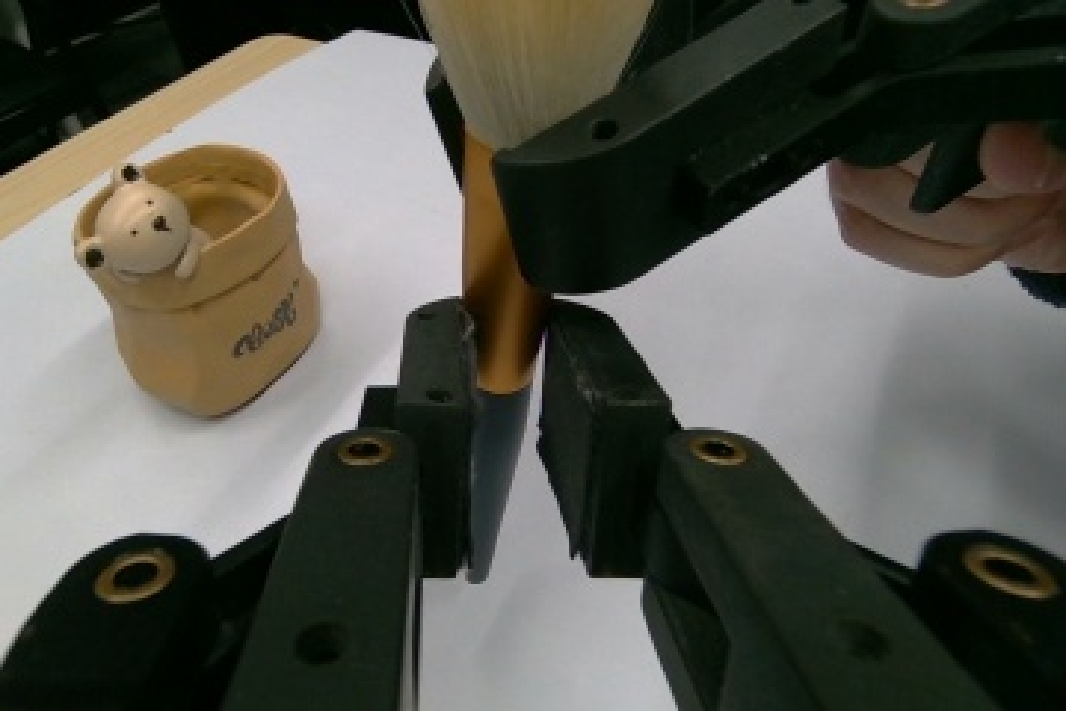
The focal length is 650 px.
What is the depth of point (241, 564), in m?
0.07
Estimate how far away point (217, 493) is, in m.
0.24
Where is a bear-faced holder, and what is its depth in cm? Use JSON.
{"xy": [202, 279], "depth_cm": 21.7}
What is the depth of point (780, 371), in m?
0.27
